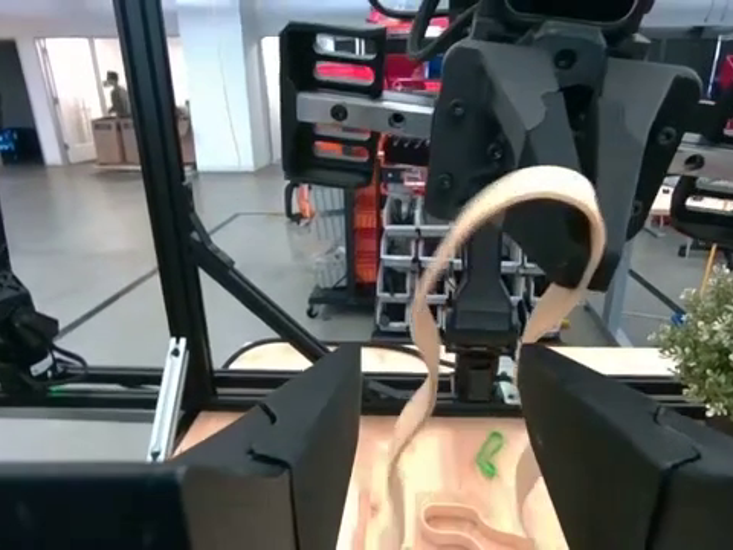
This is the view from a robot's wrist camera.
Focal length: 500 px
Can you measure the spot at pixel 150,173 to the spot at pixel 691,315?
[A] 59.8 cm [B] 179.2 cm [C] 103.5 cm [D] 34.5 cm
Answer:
[A] 59.8 cm
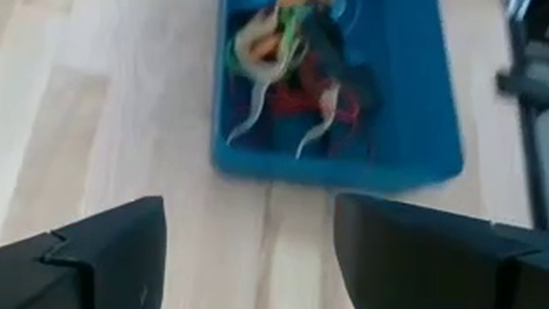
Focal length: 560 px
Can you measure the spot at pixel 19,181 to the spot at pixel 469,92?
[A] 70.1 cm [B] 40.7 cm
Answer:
[B] 40.7 cm
